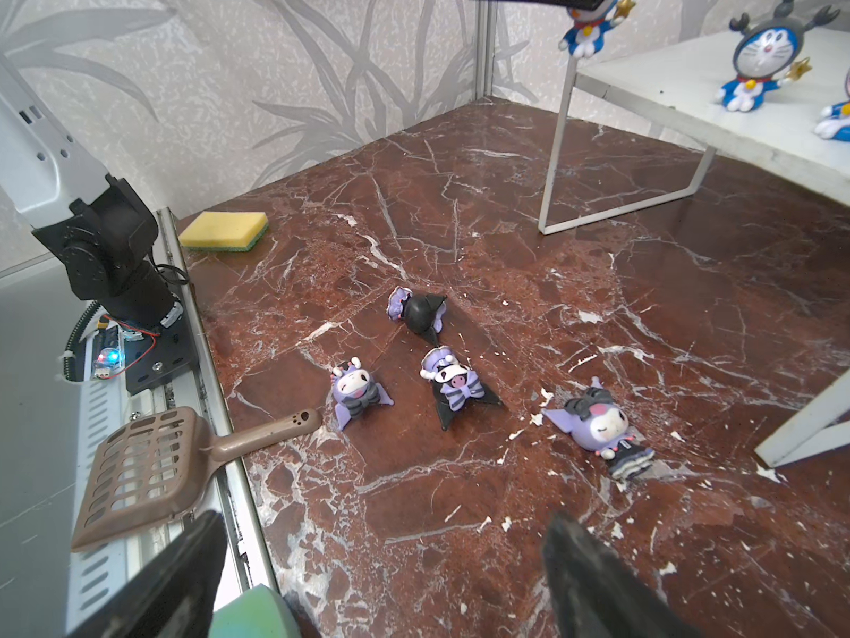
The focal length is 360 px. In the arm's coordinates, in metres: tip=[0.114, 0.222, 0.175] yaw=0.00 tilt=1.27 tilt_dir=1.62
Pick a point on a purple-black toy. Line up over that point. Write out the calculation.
Purple-black toy: at (592, 419)
Going straight down, the gripper lands at: (422, 631)
Gap right in the picture: about 0.130 m
Gap up in the picture: about 0.100 m
Picture right, in the arm's axes = (cos(yaw), sin(yaw)) = (cos(0.00), sin(0.00)) = (1.000, 0.000)
Picture up, in the arm's axes = (-sin(yaw), cos(yaw)) = (0.000, 1.000)
Move = gap right * picture right + gap up * picture up = 0.130 * (1.000, 0.000) + 0.100 * (0.000, 1.000) = (0.130, 0.100) m
Goal = tip + move = (0.114, 0.222) + (0.130, 0.100) = (0.244, 0.322) m
Length of the move = sqrt(0.130^2 + 0.100^2) = 0.164 m
Lined up before the move (within 0.02 m)? 0.164 >= 0.02, so no
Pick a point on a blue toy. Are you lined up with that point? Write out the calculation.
Blue toy: at (770, 47)
Going straight down, the gripper lands at: (422, 631)
Gap right in the picture: about 0.237 m
Gap up in the picture: about 0.217 m
Picture right, in the arm's axes = (cos(yaw), sin(yaw)) = (cos(0.00), sin(0.00)) = (1.000, 0.000)
Picture up, in the arm's axes = (-sin(yaw), cos(yaw)) = (0.000, 1.000)
Move = gap right * picture right + gap up * picture up = 0.237 * (1.000, 0.000) + 0.217 * (0.000, 1.000) = (0.237, 0.217) m
Goal = tip + move = (0.114, 0.222) + (0.237, 0.217) = (0.351, 0.439) m
Length of the move = sqrt(0.237^2 + 0.217^2) = 0.321 m
Lined up (within 0.02 m)? 0.321 >= 0.02, so no
